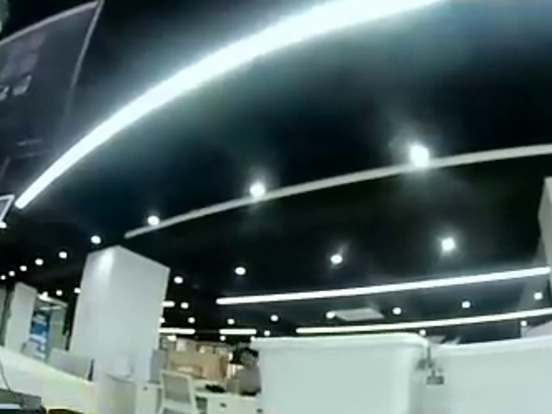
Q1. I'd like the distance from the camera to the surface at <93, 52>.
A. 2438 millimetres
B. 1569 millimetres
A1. A.

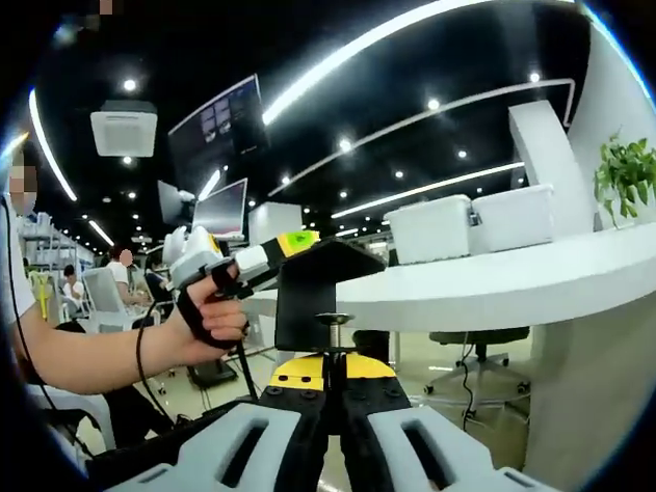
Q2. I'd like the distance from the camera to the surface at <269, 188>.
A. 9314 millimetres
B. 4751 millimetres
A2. B.

